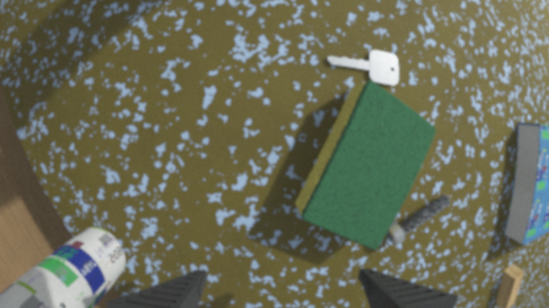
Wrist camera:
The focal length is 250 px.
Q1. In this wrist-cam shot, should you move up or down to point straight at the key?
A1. Looks like up.

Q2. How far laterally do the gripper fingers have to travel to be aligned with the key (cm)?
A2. It's 7.2 centimeters right.

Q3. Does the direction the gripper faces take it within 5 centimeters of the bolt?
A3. No.

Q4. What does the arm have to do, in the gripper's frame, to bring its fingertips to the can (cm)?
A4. The fingertips need to go 13.6 centimeters left, 1.3 centimeters down and 3.3 centimeters back.

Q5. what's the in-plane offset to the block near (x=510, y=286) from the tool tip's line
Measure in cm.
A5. I'd say 34.7 centimeters right and 11.4 centimeters down.

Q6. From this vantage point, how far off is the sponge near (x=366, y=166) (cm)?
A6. Approximately 14.9 centimeters.

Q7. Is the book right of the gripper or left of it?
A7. I'm going with right.

